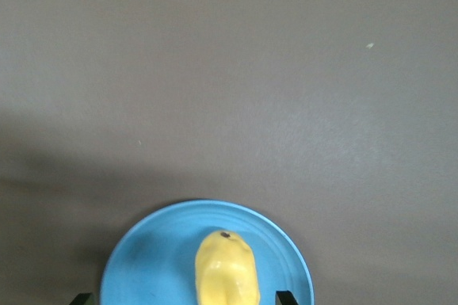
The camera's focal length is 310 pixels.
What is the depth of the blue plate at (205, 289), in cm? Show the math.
Actual size: about 19.2 cm
Opposite edges: (101, 289), (312, 289)
Size in pixels = 312 - 101 = 211 px
Distance = focal length * actual size / size in pixels = 310 * 19.2 / 211 = 28.2 cm
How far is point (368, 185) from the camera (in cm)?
28.7
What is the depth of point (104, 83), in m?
0.285
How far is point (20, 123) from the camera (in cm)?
29.0
